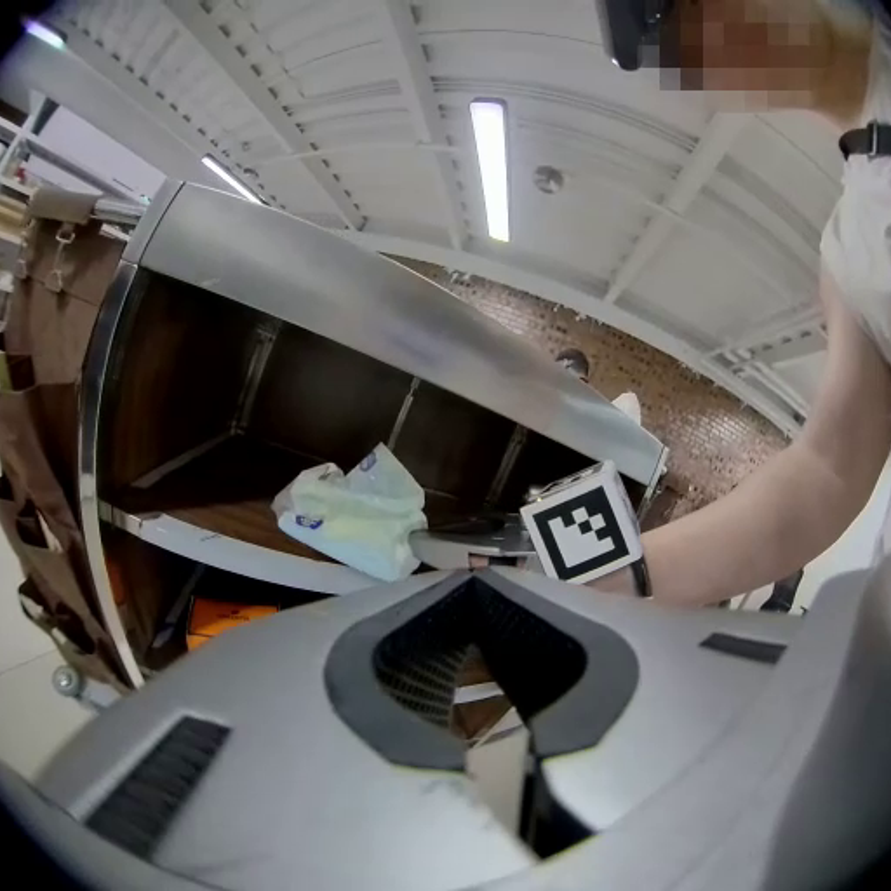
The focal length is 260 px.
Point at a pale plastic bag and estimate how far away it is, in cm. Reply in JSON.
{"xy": [359, 517], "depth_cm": 26.1}
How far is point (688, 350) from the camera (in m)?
2.033
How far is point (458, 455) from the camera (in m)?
0.696
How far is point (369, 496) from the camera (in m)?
0.266
